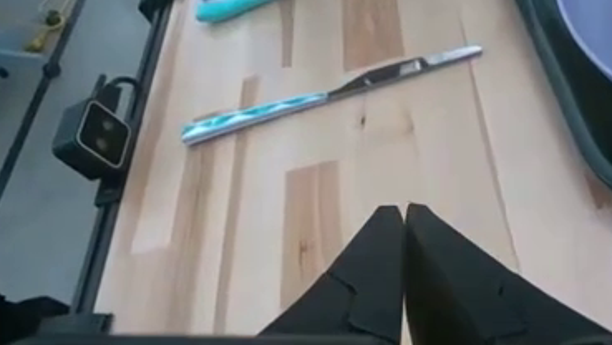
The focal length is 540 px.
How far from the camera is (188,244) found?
37.0 centimetres

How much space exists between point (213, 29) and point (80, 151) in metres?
0.168

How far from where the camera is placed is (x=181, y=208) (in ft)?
1.283

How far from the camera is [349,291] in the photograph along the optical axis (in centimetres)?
7.0

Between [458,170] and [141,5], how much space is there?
16.10 inches

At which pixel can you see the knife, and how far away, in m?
(332,95), 0.379 m

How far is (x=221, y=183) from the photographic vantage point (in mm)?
386

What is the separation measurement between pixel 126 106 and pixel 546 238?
1.151 feet

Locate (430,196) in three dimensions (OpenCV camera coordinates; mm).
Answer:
(71, 14, 306)

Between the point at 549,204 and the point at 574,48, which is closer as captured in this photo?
the point at 549,204

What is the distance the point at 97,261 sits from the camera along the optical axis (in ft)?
1.311

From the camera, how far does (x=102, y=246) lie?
40.5 centimetres

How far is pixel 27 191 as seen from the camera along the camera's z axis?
2018mm

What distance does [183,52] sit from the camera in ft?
1.631

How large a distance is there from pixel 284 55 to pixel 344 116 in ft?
0.310

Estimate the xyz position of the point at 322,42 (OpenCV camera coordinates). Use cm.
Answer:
(1.3, -10.2, 41.9)

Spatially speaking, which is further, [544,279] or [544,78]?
[544,78]

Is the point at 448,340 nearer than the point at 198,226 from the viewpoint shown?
Yes
